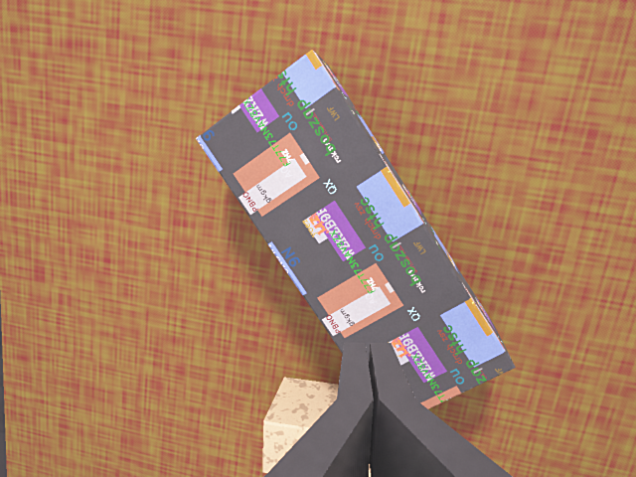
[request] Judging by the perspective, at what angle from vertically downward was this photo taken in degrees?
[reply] About 16 deg
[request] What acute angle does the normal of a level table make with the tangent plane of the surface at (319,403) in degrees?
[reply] About 0 deg
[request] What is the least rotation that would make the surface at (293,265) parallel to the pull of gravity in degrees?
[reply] About 90 deg
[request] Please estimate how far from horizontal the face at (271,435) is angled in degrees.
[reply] About 0 deg
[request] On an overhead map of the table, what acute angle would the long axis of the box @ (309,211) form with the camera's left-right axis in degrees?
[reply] About 56 deg
